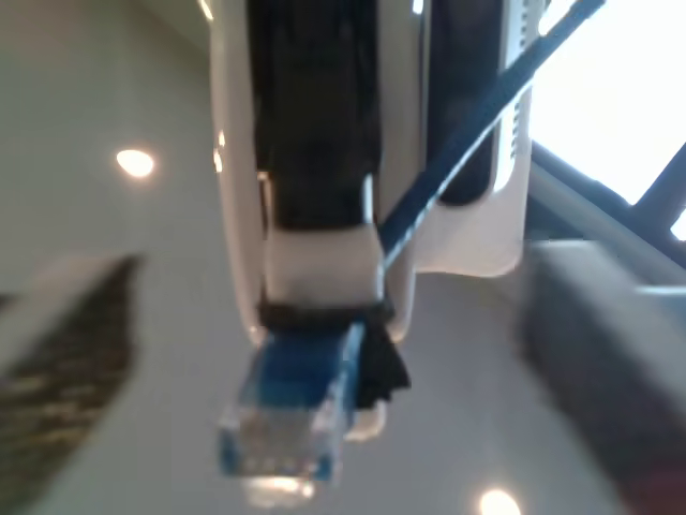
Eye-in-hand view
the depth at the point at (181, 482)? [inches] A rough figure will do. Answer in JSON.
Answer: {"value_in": 54}
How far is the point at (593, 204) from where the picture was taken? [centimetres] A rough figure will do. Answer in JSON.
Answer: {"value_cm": 179}
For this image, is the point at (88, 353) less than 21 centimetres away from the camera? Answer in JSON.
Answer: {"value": true}
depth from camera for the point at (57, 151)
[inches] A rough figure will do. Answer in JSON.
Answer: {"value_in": 70}
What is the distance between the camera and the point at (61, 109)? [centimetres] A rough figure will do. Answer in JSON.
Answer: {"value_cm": 181}
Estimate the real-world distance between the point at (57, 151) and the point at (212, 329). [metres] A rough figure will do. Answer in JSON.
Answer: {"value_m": 0.67}
